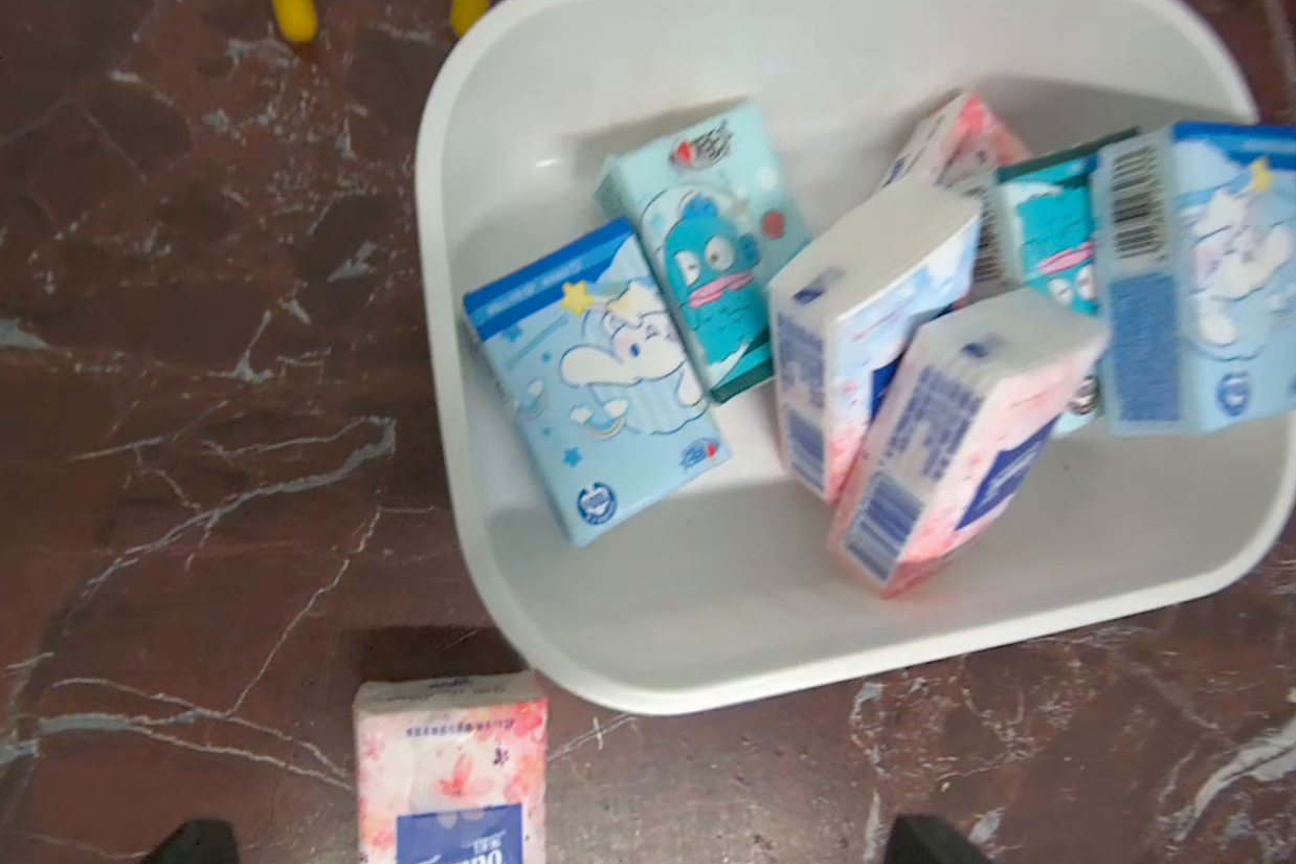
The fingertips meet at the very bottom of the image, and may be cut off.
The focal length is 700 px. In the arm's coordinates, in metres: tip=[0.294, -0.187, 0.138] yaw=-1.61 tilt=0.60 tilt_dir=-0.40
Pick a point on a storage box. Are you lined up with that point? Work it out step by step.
Storage box: pixel (643, 665)
Where the gripper would land if it went straight down: (470, 675)
Gap right in the image ≈ 0.037 m
Gap up in the image ≈ 0.008 m
Image right, in the arm's axes = (cos(yaw), sin(yaw)) = (cos(-1.61), sin(-1.61)) = (-0.039, -0.999)
Image up, in the arm's axes = (-sin(yaw), cos(yaw)) = (0.999, -0.039)
Move = gap right × image right + gap up × image up = 0.037 × (-0.039, -0.999) + 0.008 × (0.999, -0.039) = (0.007, -0.037) m
Goal = tip + move = (0.294, -0.187) + (0.007, -0.037) = (0.301, -0.224) m
Distance to move = √(0.007² + (-0.037)²) = 0.038 m
Lined up (within 0.02 m)? 0.038 ≥ 0.02, so no
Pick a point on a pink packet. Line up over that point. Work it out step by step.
Pink packet: pixel (450, 842)
Where the gripper would land if it went straight down: (470, 675)
Gap right in the image ≈ -0.007 m
Gap up in the image ≈ -0.037 m
Image right, in the arm's axes = (cos(yaw), sin(yaw)) = (cos(-1.61), sin(-1.61)) = (-0.039, -0.999)
Image up, in the arm's axes = (-sin(yaw), cos(yaw)) = (0.999, -0.039)
Move = gap right × image right + gap up × image up = -0.007 × (-0.039, -0.999) + (-0.037) × (0.999, -0.039) = (-0.037, 0.008) m
Goal = tip + move = (0.294, -0.187) + (-0.037, 0.008) = (0.257, -0.179) m
Distance to move = √((-0.037)² + 0.008²) = 0.038 m
Lined up already (within 0.02 m)? 0.038 ≥ 0.02, so no
